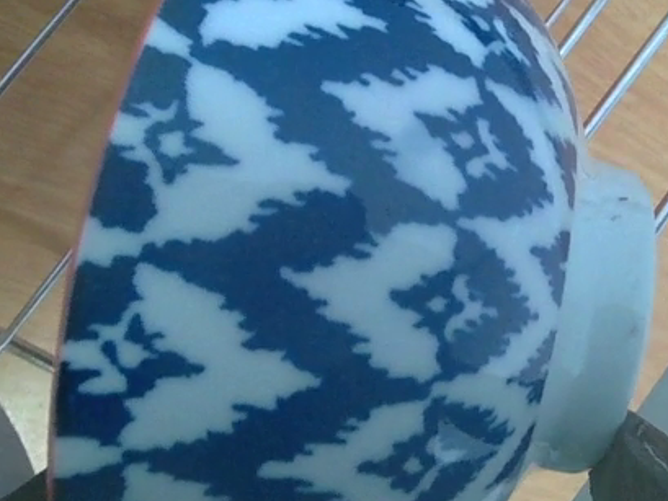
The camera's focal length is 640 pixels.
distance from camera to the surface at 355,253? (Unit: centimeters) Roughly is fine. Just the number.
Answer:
6
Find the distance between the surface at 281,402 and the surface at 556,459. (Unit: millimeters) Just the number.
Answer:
45
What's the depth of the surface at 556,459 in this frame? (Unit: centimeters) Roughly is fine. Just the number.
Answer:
9
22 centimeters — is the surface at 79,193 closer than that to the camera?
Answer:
Yep.
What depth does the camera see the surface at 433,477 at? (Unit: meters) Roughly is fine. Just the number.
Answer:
0.07
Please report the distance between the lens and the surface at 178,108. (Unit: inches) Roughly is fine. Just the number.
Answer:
2
